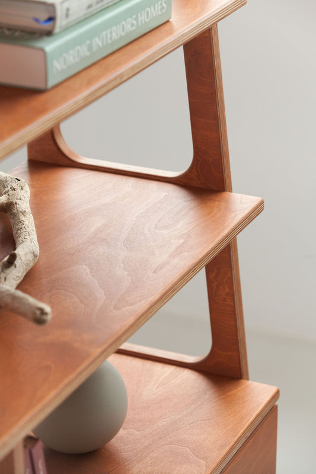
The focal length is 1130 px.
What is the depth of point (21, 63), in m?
1.342
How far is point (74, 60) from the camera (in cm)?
137.4
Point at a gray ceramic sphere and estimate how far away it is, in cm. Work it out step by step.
Pixel: (87, 414)
Edge pixels: (50, 447), (123, 380)
Size in the image = sqrt((123 - 50)**2 + (447 - 380)**2) = 99 px
Real size ~ 15.5 cm
Distance = focal length * real size / size in the image = 1130 * 15.5 / 99 = 176.9 cm
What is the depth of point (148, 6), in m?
1.477
